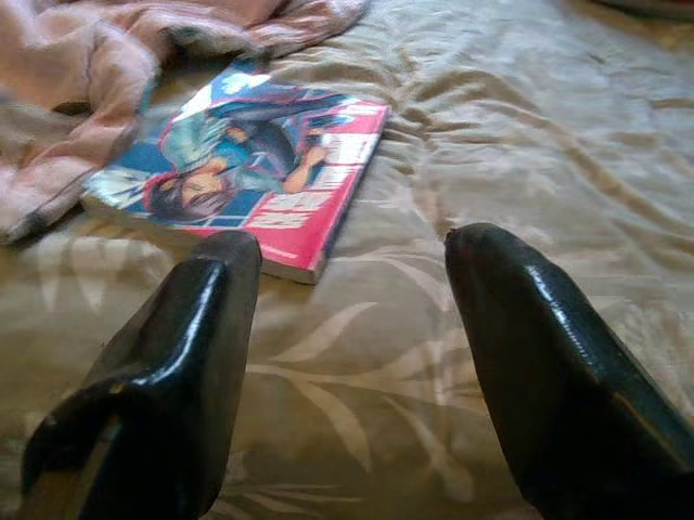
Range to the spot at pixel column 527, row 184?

Its depth is about 33.7 centimeters.

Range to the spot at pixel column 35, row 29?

Its depth is about 30.0 centimeters.

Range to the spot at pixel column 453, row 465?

Its depth is about 22.5 centimeters.

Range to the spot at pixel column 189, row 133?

Its depth is about 31.4 centimeters.

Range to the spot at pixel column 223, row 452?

Its depth is about 7.3 centimeters.

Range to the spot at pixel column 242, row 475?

Its depth is about 21.2 centimeters.

